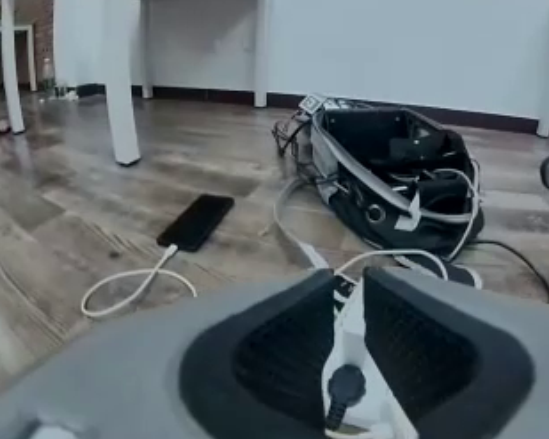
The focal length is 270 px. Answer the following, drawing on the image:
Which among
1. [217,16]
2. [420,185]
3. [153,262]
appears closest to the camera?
[420,185]

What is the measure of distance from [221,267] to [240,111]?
1187 millimetres

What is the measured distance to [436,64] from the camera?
3.367 feet

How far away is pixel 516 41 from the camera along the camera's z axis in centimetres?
77.6

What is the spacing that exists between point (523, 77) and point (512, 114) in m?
0.217

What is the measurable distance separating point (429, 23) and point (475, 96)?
0.468 metres

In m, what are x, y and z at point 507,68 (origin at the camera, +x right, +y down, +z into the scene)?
(1.163, -0.718, 0.871)

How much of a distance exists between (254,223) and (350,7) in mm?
1245

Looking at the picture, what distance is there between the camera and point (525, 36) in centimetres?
73.9

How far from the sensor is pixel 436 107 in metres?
1.143

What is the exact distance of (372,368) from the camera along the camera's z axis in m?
0.252

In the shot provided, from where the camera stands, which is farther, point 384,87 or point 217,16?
point 217,16

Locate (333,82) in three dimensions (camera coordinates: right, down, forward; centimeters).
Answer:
(29.6, -73.7, 130.2)

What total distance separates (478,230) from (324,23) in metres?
1.304

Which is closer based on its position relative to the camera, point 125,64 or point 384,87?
point 125,64

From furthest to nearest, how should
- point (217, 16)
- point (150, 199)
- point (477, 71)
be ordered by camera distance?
point (217, 16) > point (477, 71) > point (150, 199)

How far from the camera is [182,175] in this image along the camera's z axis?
0.734 m

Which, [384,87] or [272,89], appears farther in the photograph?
[272,89]

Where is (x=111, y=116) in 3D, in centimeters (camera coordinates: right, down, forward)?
(-48.4, -26.3, 71.8)

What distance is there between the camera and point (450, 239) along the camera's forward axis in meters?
0.372

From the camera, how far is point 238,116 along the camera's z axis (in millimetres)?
1312

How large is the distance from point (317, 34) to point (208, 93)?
810mm

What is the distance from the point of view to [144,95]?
6.026 feet
